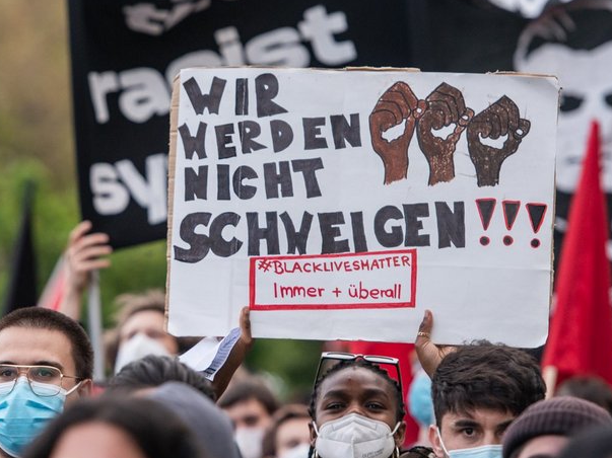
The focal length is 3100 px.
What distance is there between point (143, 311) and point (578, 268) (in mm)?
2333

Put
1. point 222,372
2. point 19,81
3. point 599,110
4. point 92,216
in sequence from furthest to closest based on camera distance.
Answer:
point 19,81, point 599,110, point 92,216, point 222,372

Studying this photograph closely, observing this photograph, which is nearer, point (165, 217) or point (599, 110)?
point (165, 217)

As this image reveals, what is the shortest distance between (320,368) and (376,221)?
0.70 m

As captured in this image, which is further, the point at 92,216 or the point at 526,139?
the point at 92,216

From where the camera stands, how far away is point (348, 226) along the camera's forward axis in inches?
419

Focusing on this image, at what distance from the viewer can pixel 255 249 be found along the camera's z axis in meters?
10.6

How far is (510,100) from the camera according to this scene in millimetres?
10578

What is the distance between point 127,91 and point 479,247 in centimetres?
389

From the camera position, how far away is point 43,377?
9.65 metres

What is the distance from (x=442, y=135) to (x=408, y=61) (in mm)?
3744

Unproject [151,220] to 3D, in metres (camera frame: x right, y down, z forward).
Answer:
(-0.68, -0.04, 13.70)

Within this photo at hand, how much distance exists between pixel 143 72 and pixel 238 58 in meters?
0.49

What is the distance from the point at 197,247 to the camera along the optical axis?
10.6 metres

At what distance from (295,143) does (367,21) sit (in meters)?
3.76

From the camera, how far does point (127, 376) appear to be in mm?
8135

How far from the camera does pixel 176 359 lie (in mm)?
8491

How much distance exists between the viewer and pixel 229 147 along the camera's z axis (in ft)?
35.4

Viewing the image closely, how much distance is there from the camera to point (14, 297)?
1770 centimetres

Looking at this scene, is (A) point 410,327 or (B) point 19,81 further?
(B) point 19,81

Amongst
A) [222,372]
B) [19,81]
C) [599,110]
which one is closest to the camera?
[222,372]

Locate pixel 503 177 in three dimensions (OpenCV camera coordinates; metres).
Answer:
(0.67, -0.17, 10.52)

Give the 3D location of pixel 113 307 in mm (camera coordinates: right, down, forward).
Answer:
(-1923, 784, 30871)
